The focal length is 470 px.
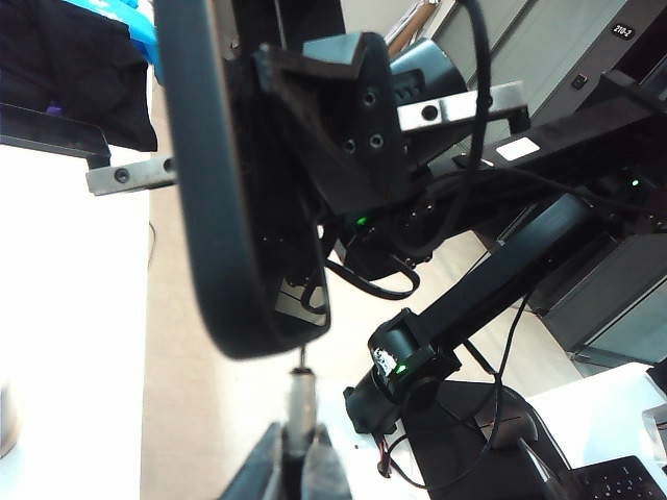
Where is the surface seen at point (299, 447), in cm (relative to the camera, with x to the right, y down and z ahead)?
(-0.8, 3.6, 8.7)

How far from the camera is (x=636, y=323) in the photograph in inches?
131.83

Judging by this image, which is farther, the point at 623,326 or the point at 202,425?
the point at 623,326

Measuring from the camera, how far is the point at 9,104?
0.639 meters

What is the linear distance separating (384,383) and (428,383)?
49 millimetres

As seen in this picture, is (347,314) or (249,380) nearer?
(249,380)

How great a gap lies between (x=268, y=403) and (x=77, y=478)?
4.124ft

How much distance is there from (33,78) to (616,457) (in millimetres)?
1000

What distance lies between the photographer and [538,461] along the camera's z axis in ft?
1.497

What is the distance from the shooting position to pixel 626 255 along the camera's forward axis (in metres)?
3.193

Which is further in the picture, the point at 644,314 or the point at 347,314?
the point at 644,314

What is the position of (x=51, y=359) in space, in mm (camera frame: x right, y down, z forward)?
(-250, 94, 410)

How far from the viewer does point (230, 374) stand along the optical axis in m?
1.574

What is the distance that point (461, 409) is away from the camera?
0.660 meters

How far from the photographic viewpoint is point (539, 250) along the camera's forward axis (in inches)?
16.79

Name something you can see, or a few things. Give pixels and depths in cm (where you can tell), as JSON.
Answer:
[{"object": "phone", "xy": [224, 177]}, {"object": "plug", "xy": [300, 400], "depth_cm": 9.0}]

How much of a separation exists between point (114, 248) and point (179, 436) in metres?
0.939

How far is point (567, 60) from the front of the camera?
138.61 inches
